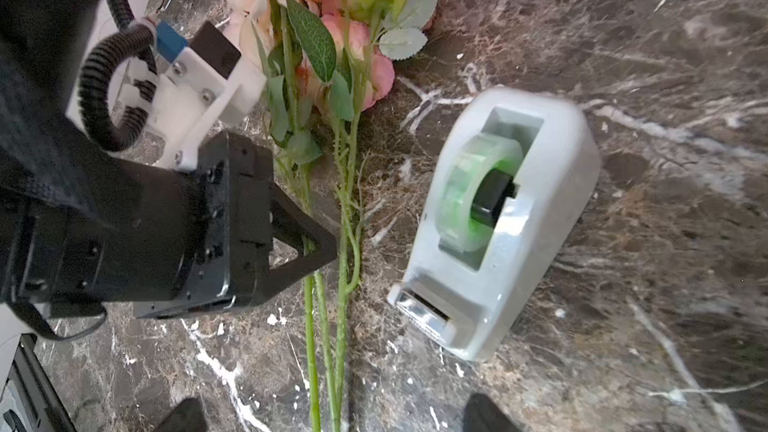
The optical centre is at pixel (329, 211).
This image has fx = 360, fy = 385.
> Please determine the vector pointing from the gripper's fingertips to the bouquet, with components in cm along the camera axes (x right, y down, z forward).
(-0.7, -12.7, 11.8)
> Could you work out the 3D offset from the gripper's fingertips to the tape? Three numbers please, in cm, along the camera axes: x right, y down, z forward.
(6.5, -7.3, 5.4)
